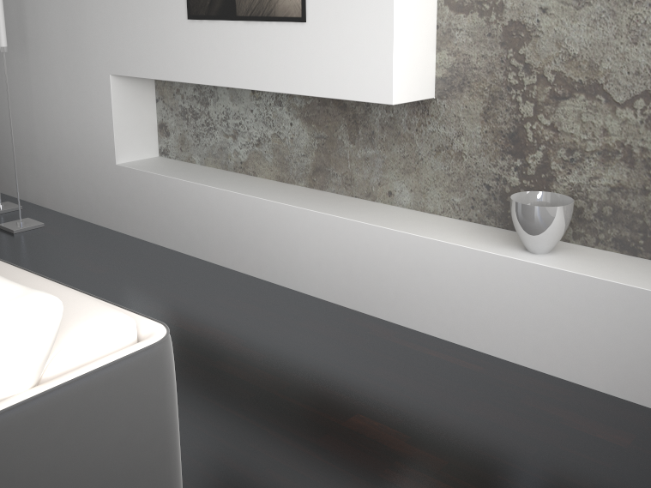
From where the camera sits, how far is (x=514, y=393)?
2511 mm

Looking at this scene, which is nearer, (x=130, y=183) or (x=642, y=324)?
(x=642, y=324)

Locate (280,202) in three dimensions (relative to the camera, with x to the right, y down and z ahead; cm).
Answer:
(-20, -18, 332)

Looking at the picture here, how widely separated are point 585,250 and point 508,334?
0.41 metres

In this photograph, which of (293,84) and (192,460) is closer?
(192,460)

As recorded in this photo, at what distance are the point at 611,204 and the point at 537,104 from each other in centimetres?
44

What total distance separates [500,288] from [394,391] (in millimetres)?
525

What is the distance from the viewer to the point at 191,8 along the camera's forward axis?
339 cm

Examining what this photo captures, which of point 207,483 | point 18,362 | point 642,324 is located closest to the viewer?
point 18,362

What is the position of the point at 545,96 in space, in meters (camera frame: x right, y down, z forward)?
(0.80, -0.53, 2.67)

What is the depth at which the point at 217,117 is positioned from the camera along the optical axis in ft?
12.8

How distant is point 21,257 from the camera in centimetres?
384

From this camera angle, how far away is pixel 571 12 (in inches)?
99.5

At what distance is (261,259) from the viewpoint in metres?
3.49

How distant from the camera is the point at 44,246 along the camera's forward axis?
4.00 metres

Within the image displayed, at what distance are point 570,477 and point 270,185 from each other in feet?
6.59

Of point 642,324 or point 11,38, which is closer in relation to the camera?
point 642,324

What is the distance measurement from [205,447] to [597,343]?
1.28 meters

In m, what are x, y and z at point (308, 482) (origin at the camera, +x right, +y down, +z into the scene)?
(-0.04, 0.63, 2.08)

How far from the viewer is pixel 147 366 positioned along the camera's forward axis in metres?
1.36

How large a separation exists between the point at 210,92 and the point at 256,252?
3.10 ft

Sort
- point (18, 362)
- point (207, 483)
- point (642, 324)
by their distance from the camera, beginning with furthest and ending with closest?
point (642, 324) > point (207, 483) > point (18, 362)

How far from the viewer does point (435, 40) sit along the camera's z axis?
9.53ft
